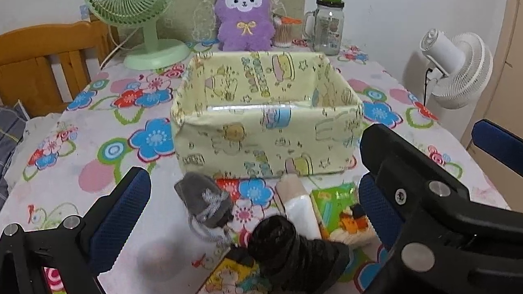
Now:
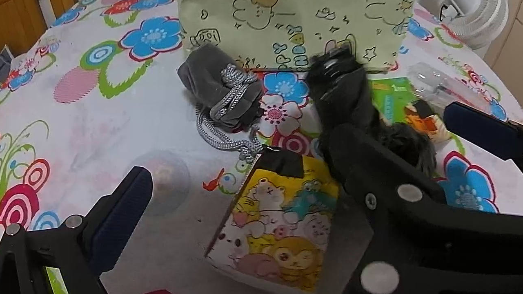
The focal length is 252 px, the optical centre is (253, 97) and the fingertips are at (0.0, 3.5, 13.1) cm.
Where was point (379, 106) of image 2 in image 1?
[320, 212]
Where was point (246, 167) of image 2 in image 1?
[220, 253]
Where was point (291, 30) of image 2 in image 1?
[256, 154]
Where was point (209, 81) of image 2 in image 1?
[194, 199]
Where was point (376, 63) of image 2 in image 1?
[332, 167]
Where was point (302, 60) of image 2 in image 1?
[267, 172]
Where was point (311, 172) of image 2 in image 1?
[257, 265]
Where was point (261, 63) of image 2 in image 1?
[236, 175]
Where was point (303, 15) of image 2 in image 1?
[265, 144]
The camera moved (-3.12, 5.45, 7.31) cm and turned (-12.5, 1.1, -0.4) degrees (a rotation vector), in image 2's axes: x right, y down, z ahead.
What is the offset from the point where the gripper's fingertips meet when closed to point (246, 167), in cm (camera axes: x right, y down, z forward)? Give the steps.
Match in image 1: (220, 253)
Lens distortion: too large to triangulate
Estimated depth: about 15.4 cm
Right of the camera = (x - centre x) * depth / focal length = (246 - 253) * 15.4 / 252 = -0.4 cm
Down from the camera = (y - centre y) * depth / focal length = (167 - 97) * 15.4 / 252 = 4.3 cm
Offset = (right, down, depth) - fingertips = (-0.4, 4.3, 15.4) - (0.0, 3.5, 13.1) = (-0.4, 0.8, 2.3) cm
Would the fingertips close on that exact spot? no
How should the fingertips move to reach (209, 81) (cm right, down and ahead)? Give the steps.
Match in image 1: (194, 199)
Lens distortion: too large to triangulate
Estimated depth: about 14.9 cm
Right of the camera = (x - centre x) * depth / focal length = (209 - 253) * 14.9 / 252 = -2.6 cm
Down from the camera = (y - centre y) * depth / focal length = (81 - 97) * 14.9 / 252 = -0.9 cm
Offset = (right, down, depth) - fingertips = (-2.6, -0.9, 14.9) - (0.0, 3.5, 13.1) = (-2.6, -4.4, 1.8) cm
Would the fingertips close on that exact spot? no
